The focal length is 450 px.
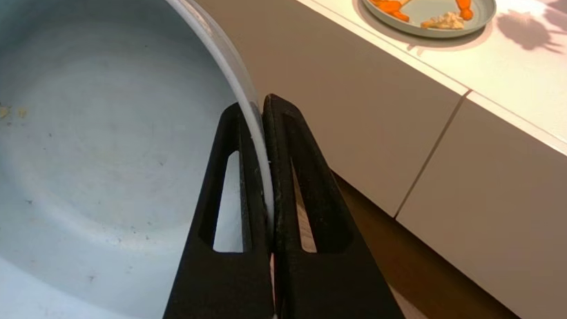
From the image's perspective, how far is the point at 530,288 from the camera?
696mm

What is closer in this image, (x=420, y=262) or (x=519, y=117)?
(x=519, y=117)

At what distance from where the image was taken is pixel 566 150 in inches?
21.83

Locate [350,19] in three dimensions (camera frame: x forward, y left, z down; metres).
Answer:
(0.675, -0.097, -0.208)

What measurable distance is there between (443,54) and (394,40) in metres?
0.07

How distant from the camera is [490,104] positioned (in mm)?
590

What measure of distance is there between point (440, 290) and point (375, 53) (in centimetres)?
46.6

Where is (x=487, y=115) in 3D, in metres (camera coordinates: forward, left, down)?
(0.587, -0.248, -0.055)

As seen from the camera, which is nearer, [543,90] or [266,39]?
[543,90]

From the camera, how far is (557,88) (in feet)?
2.04

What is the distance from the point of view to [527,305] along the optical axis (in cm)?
71.8

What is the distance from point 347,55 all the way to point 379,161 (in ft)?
0.62

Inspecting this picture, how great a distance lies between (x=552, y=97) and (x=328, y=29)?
1.002ft

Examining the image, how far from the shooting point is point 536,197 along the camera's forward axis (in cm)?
60.6

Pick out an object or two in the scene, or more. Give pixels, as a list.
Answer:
- dish (8,134)

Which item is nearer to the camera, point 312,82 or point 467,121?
point 467,121

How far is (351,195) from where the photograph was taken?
0.96m

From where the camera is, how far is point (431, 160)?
0.69 meters
